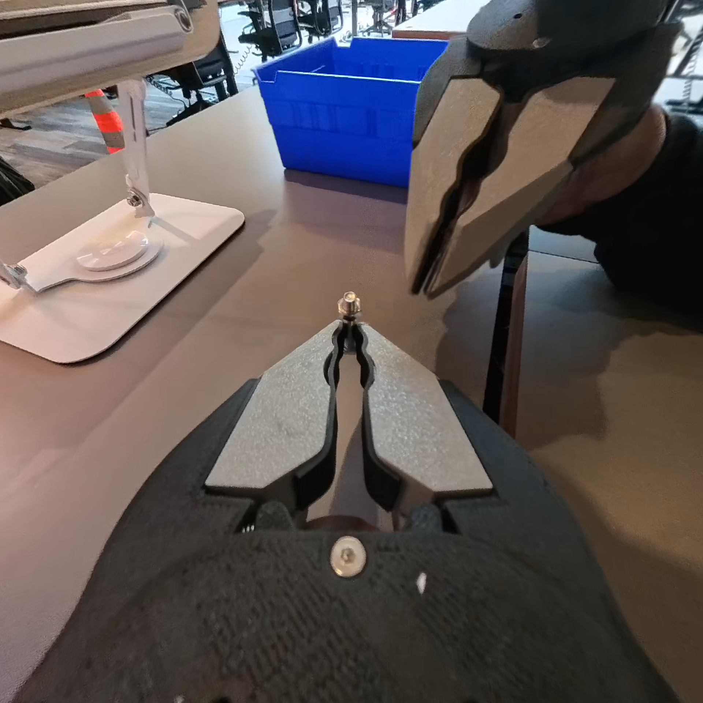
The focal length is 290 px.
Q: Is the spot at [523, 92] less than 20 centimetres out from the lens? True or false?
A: true
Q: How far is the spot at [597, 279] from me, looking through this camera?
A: 26.0 centimetres
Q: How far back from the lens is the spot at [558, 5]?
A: 12.4 centimetres
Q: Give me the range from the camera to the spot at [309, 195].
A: 36.4 centimetres
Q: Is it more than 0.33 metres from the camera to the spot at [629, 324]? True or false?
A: false
